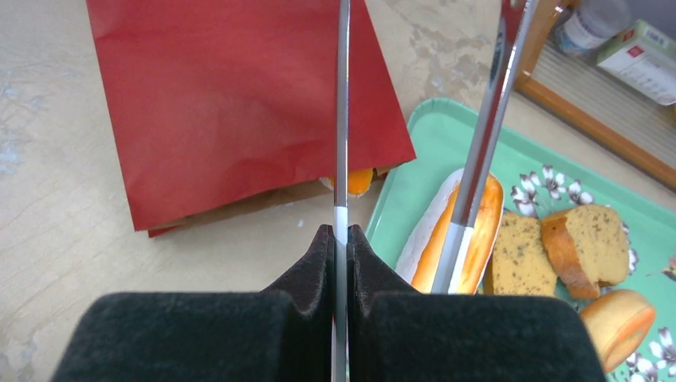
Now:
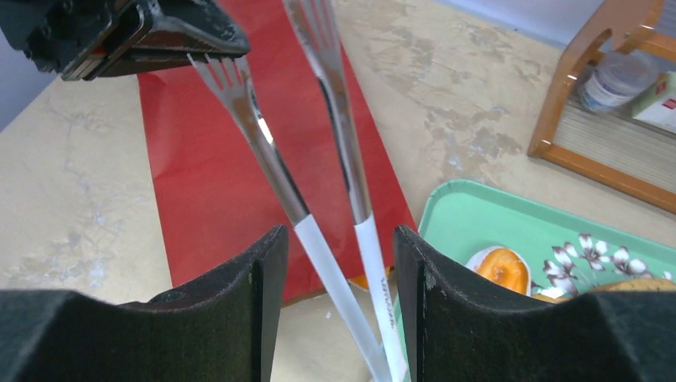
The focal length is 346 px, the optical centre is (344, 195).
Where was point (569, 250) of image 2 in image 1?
[534, 179]
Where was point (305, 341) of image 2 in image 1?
[274, 249]
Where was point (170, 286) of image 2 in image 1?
[111, 180]
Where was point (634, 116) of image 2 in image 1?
[599, 63]
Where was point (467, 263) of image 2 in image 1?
[445, 181]
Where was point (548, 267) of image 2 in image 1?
[515, 192]
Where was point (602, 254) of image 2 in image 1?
[560, 185]
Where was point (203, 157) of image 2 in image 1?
[164, 23]
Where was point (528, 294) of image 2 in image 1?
[502, 210]
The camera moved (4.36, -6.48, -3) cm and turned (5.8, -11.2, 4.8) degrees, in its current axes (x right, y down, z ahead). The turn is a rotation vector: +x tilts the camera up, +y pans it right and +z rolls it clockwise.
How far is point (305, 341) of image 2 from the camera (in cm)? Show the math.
Same point in image 1: (274, 249)
Lens distortion: small
With the camera's turn undone = (274, 249) rotated by (-5.8, 11.2, -4.8) degrees = (348, 287)
Disparity in y = 287 - 341 = -54 px
Pixels from centre = 287 - 195 = 92 px
Depth = (focal length · move down - pixels from centre · move ahead) / disparity = (346 · (-6.48) - 92 · (-3)) / (-54) = (-2242.08 - (-276)) / (-54) = -1966.08 / (-54) = 36.4 cm
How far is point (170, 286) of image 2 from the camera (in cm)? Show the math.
Same point in image 1: (111, 180)
Lens distortion: small
With the camera's turn undone = (111, 180) rotated by (-5.8, 11.2, -4.8) degrees = (199, 230)
Disparity in y = 230 - 286 = -56 px
Pixels from centre = 230 - 195 = 35 px
Depth = (focal length · move down - pixels from centre · move ahead) / disparity = (346 · (-6.48) - 35 · (-3)) / (-56) = (-2242.08 - (-105)) / (-56) = -2137.08 / (-56) = 38.2 cm
